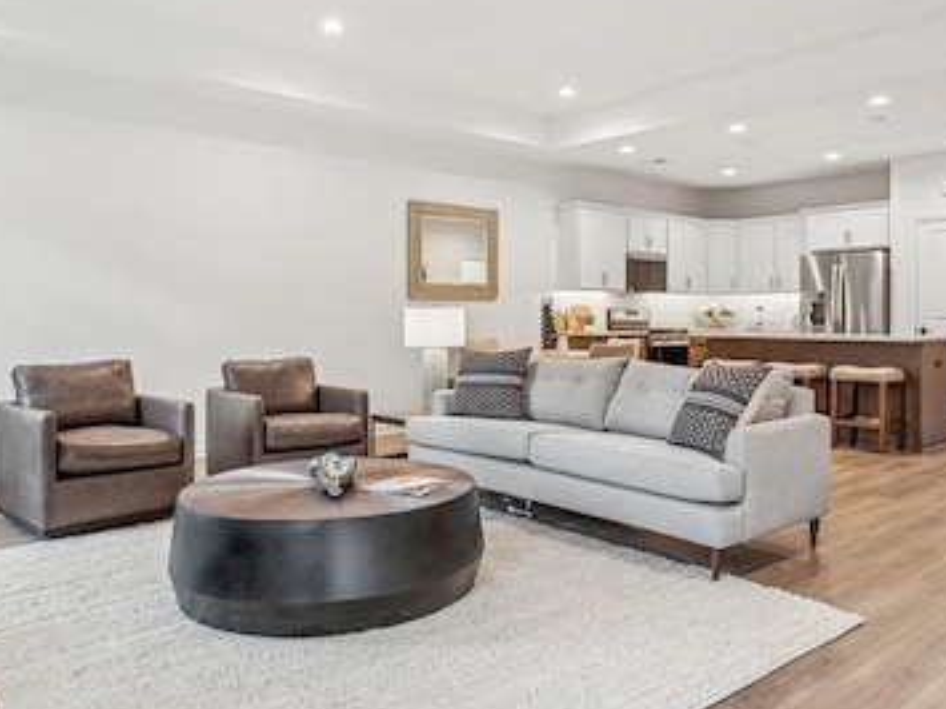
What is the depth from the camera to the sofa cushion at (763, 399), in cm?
384.5
